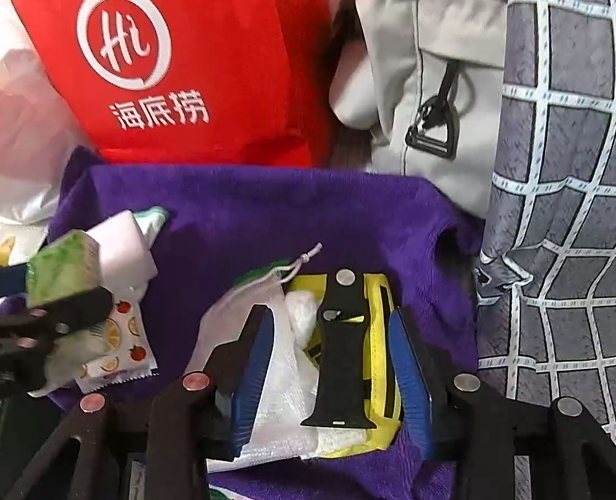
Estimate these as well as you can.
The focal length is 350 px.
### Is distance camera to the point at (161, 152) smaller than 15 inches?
Yes

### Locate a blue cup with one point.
I can't find the blue cup in this picture.

